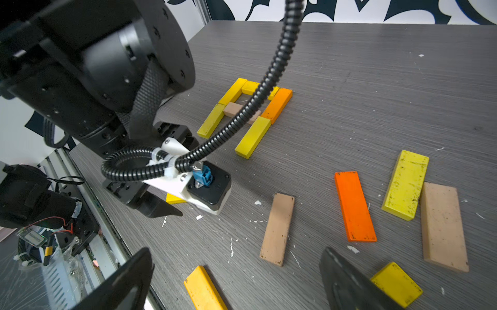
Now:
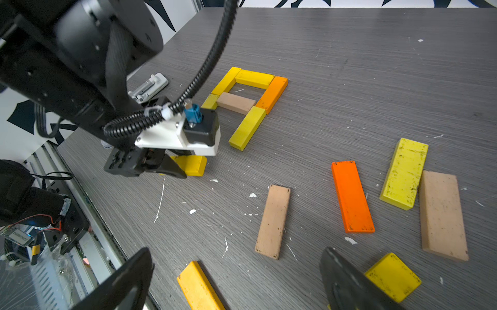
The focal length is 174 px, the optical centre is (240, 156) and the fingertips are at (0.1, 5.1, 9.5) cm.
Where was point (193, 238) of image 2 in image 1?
[199, 243]
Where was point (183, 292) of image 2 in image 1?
[190, 295]
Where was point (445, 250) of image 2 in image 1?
[446, 261]
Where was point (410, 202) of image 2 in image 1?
[411, 213]
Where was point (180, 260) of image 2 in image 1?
[187, 264]
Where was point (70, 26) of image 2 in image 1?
[101, 56]
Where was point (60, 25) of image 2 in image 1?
[91, 53]
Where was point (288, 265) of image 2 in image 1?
[292, 272]
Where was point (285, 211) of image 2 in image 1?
[289, 219]
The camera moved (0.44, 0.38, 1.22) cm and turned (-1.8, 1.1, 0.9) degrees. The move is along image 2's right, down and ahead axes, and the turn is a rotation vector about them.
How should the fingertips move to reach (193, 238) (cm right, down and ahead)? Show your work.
Same point in image 1: (199, 243)
Lens distortion: small
Without the rotation = (199, 243) rotated by (1.8, -1.1, -0.9) degrees = (197, 237)
Shift in x = 197 - 193 = 4 px, too small to triangulate
Depth ≈ 27.6 cm
Right of the camera ≈ -7.4 cm
Down from the camera ≈ 12.2 cm
Offset = (right, down, depth) - fingertips = (-7.4, 12.2, 27.6) - (0.1, 5.1, 9.5) = (-7.5, 7.1, 18.1) cm
Between the fingers? no
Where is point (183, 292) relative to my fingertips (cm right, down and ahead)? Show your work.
Same point in image 1: (190, 295)
Lens distortion: small
Without the rotation = (190, 295) rotated by (1.8, -1.1, -0.9) degrees = (190, 288)
Shift in x = 190 - 183 = 7 px, too small to triangulate
Depth ≈ 23.1 cm
Right of the camera ≈ -7.5 cm
Down from the camera ≈ 16.9 cm
Offset = (right, down, depth) - fingertips = (-7.5, 16.9, 23.1) - (0.1, 5.1, 9.5) = (-7.6, 11.8, 13.6) cm
Between the fingers? no
